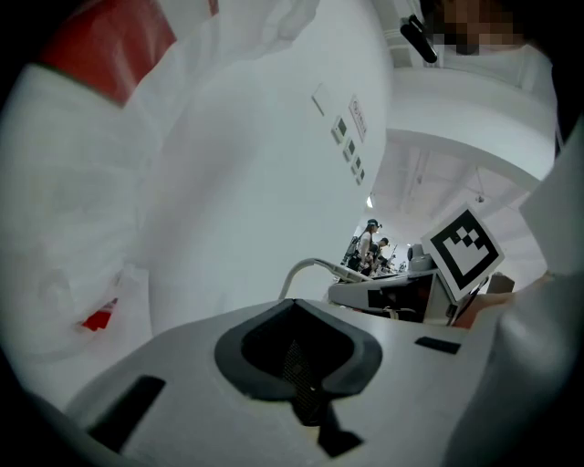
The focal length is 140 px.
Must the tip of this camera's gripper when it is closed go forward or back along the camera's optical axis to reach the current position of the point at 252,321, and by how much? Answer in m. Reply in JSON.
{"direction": "back", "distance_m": 0.038}

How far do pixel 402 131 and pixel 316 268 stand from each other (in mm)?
1424

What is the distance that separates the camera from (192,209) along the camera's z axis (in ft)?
0.796

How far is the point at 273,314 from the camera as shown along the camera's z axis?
0.082 meters

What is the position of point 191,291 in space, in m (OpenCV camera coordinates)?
(-0.253, 0.150, 0.291)

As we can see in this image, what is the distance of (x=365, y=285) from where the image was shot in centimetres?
13.6

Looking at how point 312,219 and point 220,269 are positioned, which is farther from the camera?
point 312,219

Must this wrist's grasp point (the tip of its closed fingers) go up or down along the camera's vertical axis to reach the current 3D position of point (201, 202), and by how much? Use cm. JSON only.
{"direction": "up", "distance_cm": 11.7}

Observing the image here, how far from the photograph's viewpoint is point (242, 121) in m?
0.241

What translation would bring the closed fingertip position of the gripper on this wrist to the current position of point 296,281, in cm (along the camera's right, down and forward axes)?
(2.1, 19.0, 55.8)

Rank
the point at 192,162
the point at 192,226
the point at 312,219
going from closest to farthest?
the point at 192,162, the point at 192,226, the point at 312,219

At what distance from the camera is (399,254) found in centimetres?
411.9

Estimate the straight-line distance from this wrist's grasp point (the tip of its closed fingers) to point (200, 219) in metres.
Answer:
0.264

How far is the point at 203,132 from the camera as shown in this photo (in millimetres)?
200

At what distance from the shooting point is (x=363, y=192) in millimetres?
928

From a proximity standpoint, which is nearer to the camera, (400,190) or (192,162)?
(192,162)

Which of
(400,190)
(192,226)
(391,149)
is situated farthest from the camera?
(400,190)

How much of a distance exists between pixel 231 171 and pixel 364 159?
2.770ft

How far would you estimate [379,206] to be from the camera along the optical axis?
4580mm

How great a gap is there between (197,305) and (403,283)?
45.0cm

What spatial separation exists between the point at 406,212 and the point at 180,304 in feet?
19.187

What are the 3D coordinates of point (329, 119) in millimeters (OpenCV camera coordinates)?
(148, -430, 420)

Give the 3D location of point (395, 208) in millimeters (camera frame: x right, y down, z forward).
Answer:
(3815, -894, 4249)

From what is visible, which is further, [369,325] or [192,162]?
[192,162]

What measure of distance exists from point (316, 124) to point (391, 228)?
5.321 m

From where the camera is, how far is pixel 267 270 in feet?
1.584

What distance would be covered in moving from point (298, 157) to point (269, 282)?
0.458 metres
